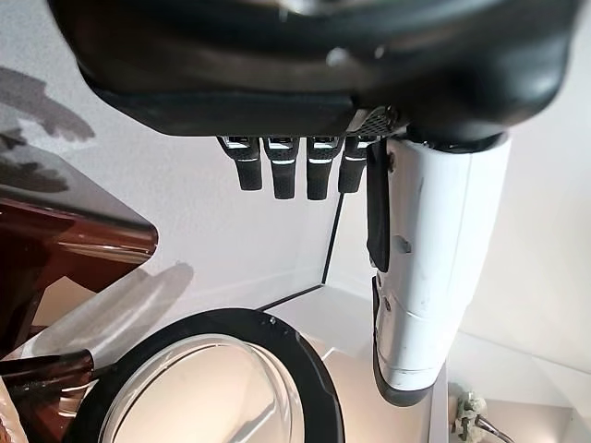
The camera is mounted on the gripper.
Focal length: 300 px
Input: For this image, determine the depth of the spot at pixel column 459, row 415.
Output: 125.9 cm
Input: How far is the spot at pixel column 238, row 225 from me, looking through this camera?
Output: 105.4 cm
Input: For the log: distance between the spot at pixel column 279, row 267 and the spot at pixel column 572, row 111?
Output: 135.7 cm
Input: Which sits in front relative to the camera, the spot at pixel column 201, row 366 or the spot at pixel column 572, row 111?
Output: the spot at pixel column 201, row 366
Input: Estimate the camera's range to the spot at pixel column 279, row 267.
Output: 136.4 cm
